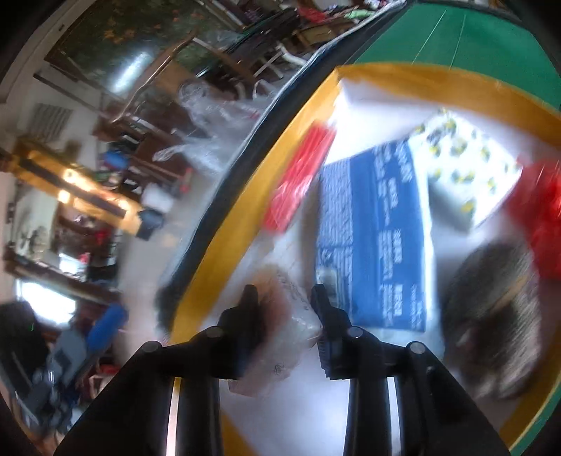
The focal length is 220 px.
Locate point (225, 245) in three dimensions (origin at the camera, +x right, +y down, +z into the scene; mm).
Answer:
(-41, 5, 156)

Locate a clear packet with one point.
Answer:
[291, 337]

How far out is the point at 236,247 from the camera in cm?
16.0

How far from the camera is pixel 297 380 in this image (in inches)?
4.17

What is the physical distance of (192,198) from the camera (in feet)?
6.704

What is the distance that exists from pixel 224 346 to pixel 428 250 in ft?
0.296

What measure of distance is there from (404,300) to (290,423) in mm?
101

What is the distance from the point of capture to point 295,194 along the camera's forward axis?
0.396 ft

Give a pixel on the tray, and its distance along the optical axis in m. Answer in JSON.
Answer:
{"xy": [224, 225], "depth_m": 0.150}

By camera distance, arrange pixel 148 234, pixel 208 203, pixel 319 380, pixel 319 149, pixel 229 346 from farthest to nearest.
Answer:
pixel 148 234 > pixel 208 203 > pixel 319 149 > pixel 319 380 > pixel 229 346

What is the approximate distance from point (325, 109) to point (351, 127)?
3.0cm

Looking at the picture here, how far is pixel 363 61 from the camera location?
17.5 centimetres

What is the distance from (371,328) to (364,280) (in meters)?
0.022

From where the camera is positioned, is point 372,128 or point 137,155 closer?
point 372,128

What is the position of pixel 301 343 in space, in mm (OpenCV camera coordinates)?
(8, 43, 81)

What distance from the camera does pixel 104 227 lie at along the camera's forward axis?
2683 mm

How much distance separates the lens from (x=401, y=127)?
11.7 cm

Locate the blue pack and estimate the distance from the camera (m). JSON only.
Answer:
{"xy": [372, 239], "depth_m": 0.092}

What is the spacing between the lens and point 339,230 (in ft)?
0.345

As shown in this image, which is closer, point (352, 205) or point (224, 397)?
point (352, 205)
